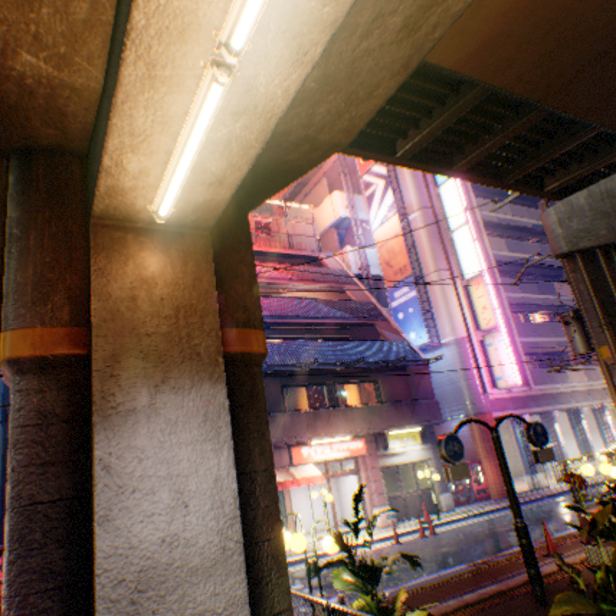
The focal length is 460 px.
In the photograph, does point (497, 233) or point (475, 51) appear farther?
point (497, 233)

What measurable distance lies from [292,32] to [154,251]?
313cm

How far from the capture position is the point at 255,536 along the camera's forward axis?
17.9ft

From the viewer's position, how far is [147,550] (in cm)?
452

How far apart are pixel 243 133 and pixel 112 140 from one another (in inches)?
49.4

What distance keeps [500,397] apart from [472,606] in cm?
2071

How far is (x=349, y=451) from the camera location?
21.7 metres

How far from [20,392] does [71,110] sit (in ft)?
10.2

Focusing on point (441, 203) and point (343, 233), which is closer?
point (441, 203)

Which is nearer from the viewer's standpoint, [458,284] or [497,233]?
[458,284]

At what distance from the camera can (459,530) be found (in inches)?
750

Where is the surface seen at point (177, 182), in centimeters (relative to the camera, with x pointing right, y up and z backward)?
(-141, 135, -488)

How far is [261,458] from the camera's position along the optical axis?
5.87 metres

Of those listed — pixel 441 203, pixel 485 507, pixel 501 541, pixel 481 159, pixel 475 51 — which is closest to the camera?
pixel 475 51

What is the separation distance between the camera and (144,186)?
16.6 feet

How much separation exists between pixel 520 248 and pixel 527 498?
59.3 ft

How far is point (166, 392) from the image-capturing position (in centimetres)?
517

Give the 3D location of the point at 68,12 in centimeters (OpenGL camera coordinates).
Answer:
(-199, 244, -373)

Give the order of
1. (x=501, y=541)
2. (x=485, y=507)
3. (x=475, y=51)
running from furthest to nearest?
(x=485, y=507) → (x=501, y=541) → (x=475, y=51)

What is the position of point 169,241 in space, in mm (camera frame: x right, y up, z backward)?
(-1808, 864, -5873)

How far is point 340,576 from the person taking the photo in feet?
24.0

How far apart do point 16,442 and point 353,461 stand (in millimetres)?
20340

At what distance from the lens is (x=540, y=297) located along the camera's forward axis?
33.4 metres
